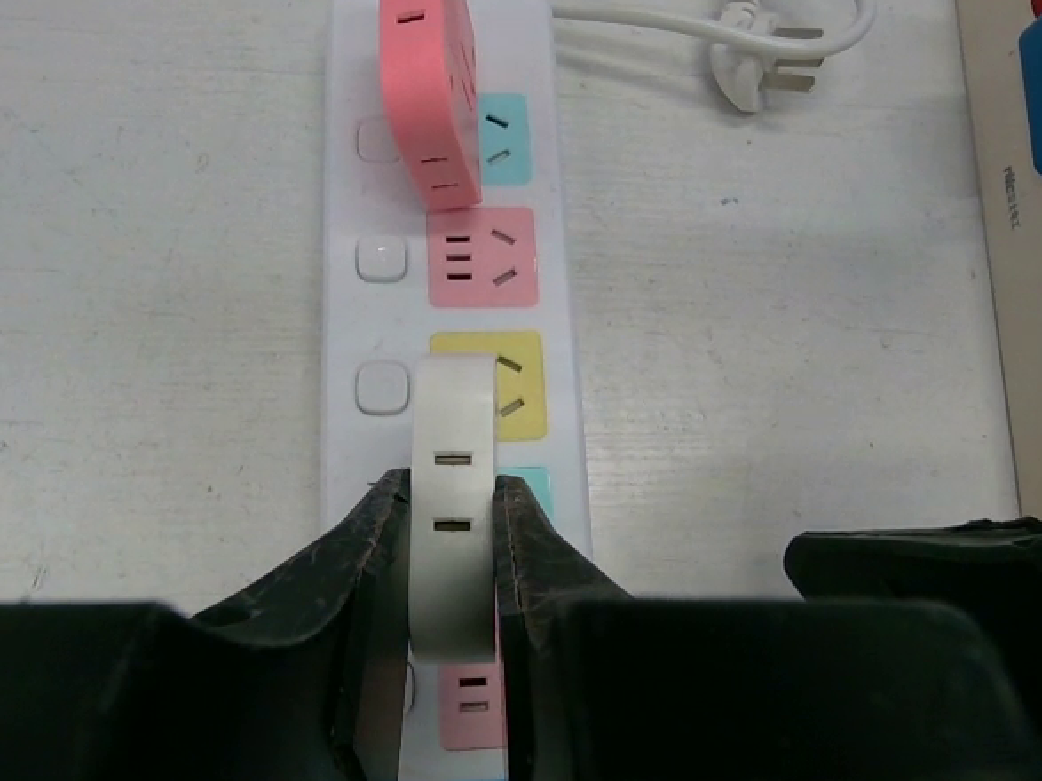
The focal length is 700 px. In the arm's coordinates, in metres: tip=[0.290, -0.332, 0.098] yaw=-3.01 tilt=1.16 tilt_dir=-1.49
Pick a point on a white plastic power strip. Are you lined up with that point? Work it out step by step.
White plastic power strip: pixel (380, 318)
Going straight down, the gripper lands at: (458, 491)
Gap right in the picture: about -0.021 m
Gap up in the picture: about 0.060 m
Picture right, in the arm's axes = (cos(yaw), sin(yaw)) = (cos(-3.01), sin(-3.01)) = (-0.991, -0.131)
Picture up, in the arm's axes = (-sin(yaw), cos(yaw)) = (0.131, -0.991)
Move = gap right * picture right + gap up * picture up = -0.021 * (-0.991, -0.131) + 0.060 * (0.131, -0.991) = (0.029, -0.057) m
New position = tip + move = (0.290, -0.332) + (0.029, -0.057) = (0.319, -0.389) m
Distance to move = sqrt(0.029^2 + (-0.057)^2) = 0.064 m
Lined up (within 0.02 m)? 0.064 >= 0.02, so no
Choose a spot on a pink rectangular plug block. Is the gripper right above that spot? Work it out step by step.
Pink rectangular plug block: pixel (428, 61)
Going straight down, the gripper lands at: (458, 491)
Gap right in the picture: about -0.010 m
Gap up in the picture: about 0.103 m
Picture right, in the arm's axes = (cos(yaw), sin(yaw)) = (cos(-3.01), sin(-3.01)) = (-0.991, -0.131)
Picture up, in the arm's axes = (-sin(yaw), cos(yaw)) = (0.131, -0.991)
Move = gap right * picture right + gap up * picture up = -0.010 * (-0.991, -0.131) + 0.103 * (0.131, -0.991) = (0.023, -0.101) m
New position = tip + move = (0.290, -0.332) + (0.023, -0.101) = (0.313, -0.433) m
Distance to move = sqrt(0.023^2 + (-0.101)^2) = 0.104 m
Lined up (within 0.02 m)? 0.104 >= 0.02, so no
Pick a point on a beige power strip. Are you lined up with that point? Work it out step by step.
Beige power strip: pixel (1023, 206)
Going straight down, the gripper lands at: (458, 491)
Gap right in the picture: about 0.206 m
Gap up in the picture: about 0.114 m
Picture right, in the arm's axes = (cos(yaw), sin(yaw)) = (cos(-3.01), sin(-3.01)) = (-0.991, -0.131)
Picture up, in the arm's axes = (-sin(yaw), cos(yaw)) = (0.131, -0.991)
Move = gap right * picture right + gap up * picture up = 0.206 * (-0.991, -0.131) + 0.114 * (0.131, -0.991) = (-0.189, -0.140) m
New position = tip + move = (0.290, -0.332) + (-0.189, -0.140) = (0.101, -0.472) m
Distance to move = sqrt((-0.189)^2 + (-0.140)^2) = 0.235 m
Lined up (within 0.02 m)? 0.235 >= 0.02, so no
